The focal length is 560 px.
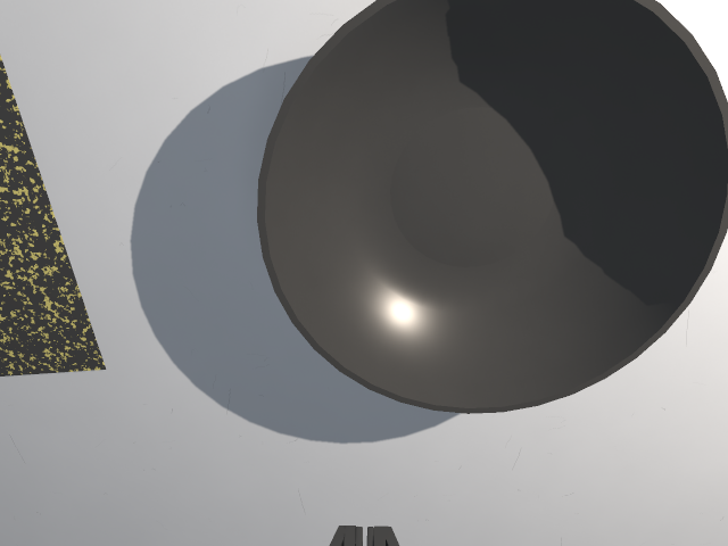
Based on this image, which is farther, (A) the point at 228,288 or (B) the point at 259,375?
(B) the point at 259,375

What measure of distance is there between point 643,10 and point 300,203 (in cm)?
13.7

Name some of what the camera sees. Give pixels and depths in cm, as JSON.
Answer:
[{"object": "bowl", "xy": [495, 196], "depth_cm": 25.0}]

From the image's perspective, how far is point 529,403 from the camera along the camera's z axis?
0.244 m

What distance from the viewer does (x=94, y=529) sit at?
1.140 feet

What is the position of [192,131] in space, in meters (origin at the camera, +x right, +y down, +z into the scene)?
(-0.074, -0.062, 0.243)

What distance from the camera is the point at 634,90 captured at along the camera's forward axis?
21.2 cm

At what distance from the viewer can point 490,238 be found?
0.848 feet

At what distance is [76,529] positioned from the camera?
0.348 meters

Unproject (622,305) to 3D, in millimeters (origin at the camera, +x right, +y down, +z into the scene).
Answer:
(112, 14, 242)

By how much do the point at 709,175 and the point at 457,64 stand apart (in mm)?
103

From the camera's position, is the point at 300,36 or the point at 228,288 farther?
the point at 228,288

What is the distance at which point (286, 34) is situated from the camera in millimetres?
226

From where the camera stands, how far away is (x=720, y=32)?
0.224 metres

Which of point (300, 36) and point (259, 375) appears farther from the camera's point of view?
point (259, 375)

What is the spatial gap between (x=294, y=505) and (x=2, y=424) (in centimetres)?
17.1

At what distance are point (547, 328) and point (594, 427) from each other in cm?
9.0

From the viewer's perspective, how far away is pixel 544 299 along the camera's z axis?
0.855 ft
